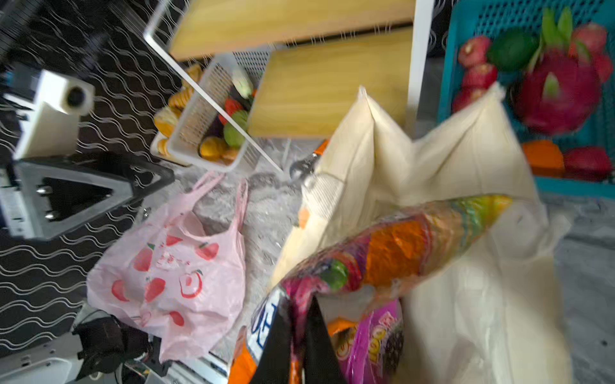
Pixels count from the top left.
The distance between the lens and the point at (x=320, y=301) is 79 millimetres.
Seen from the camera, the point at (x=451, y=21) lies at a depth of 401 millimetres.
Along the camera's viewing axis, the point at (x=536, y=71) is 342 millimetres out.
From the lens, the point at (x=444, y=131) is about 178 millimetres away.
Of the two, the point at (x=185, y=232) and the point at (x=164, y=56), the one nearest the camera is the point at (x=164, y=56).
The scene depth at the point at (x=224, y=40) is 233 millimetres.
